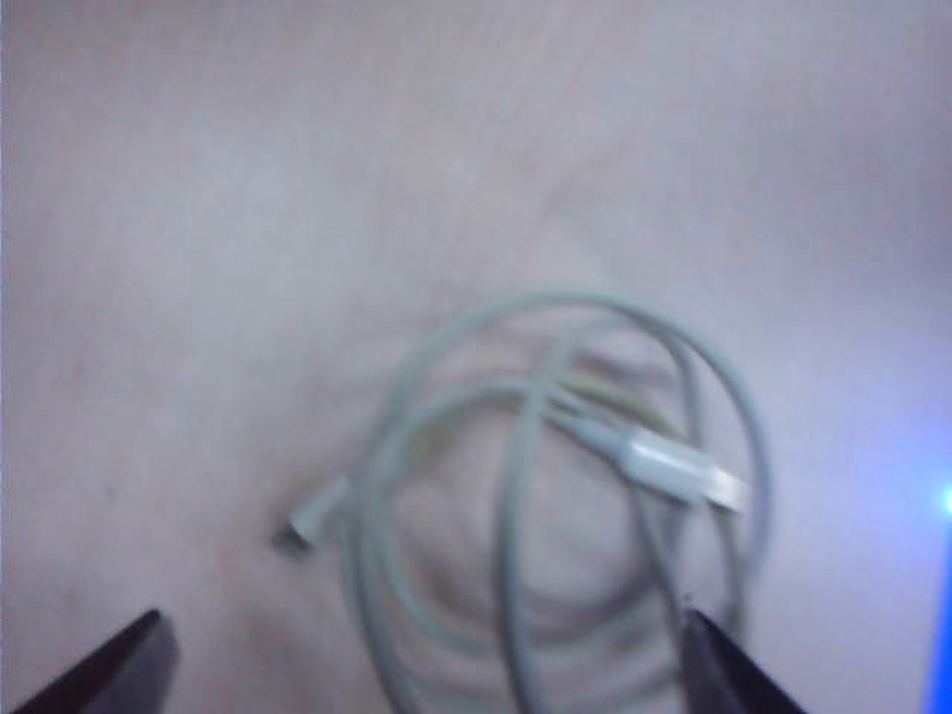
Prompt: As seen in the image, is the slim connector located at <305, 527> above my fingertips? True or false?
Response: True.

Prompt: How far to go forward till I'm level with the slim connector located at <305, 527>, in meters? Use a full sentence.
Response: The fingertips would come level with the slim connector located at <305, 527> after a forward move of 0.039 meters.

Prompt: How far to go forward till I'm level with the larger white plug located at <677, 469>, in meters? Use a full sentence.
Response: The fingertips would come level with the larger white plug located at <677, 469> after a forward move of 0.055 meters.

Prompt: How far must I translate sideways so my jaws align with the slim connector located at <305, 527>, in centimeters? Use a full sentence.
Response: Seen from the wrist camera, the slim connector located at <305, 527> is offset from the fingertips by 2.8 centimeters left.

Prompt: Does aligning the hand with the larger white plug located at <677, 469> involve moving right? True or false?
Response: true

